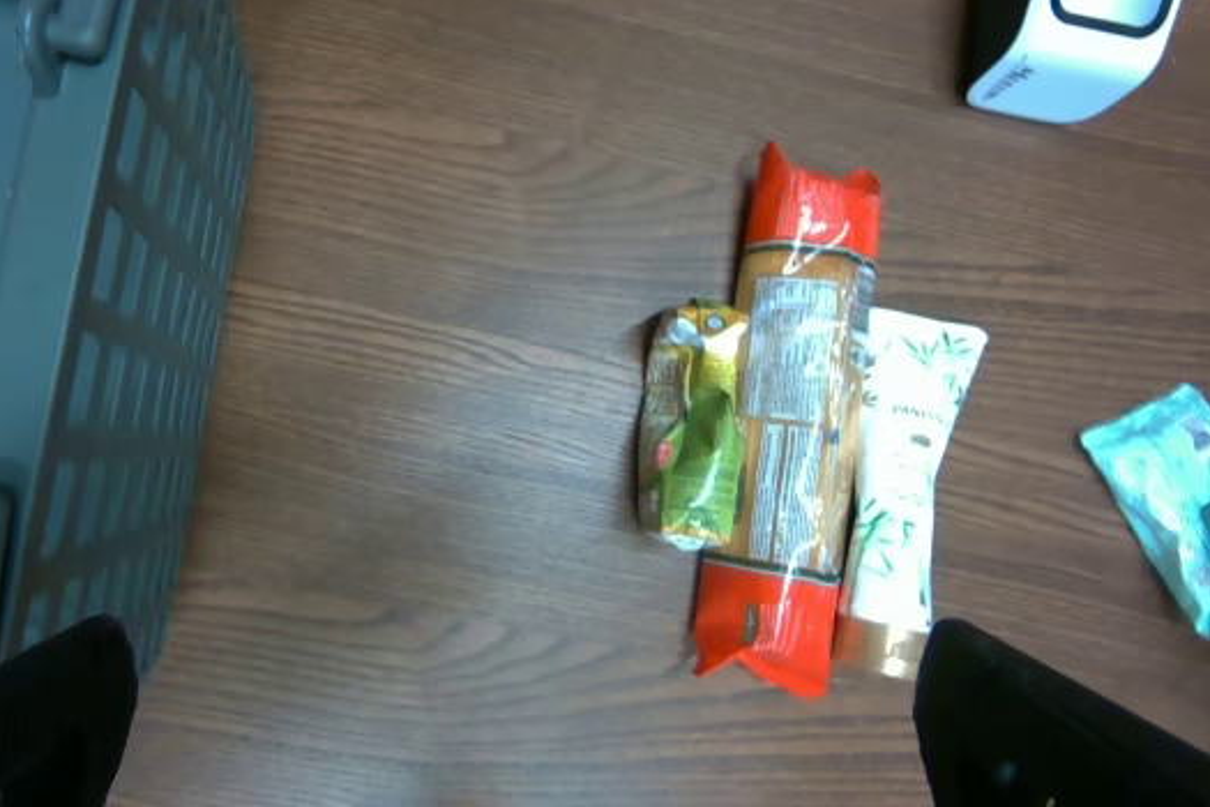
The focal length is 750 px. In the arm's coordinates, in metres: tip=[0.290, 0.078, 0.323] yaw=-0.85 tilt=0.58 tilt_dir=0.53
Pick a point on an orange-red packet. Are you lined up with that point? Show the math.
Orange-red packet: at (805, 284)
Going straight down, the gripper lands at: (439, 517)
Gap right in the image ≈ 0.200 m
Gap up in the image ≈ 0.132 m
Image right, in the arm's axes = (cos(yaw), sin(yaw)) = (cos(-0.85), sin(-0.85)) = (0.660, -0.751)
Image up, in the arm's axes = (-sin(yaw), cos(yaw)) = (0.751, 0.660)
Move = gap right · image right + gap up · image up = 0.200 · (0.660, -0.751) + 0.132 · (0.751, 0.660) = (0.231, -0.063) m
Goal = tip + move = (0.290, 0.078) + (0.231, -0.063) = (0.521, 0.015) m
Length of the move = √(0.231² + (-0.063)²) = 0.239 m
Lined up (within 0.02 m)? 0.239 ≥ 0.02, so no
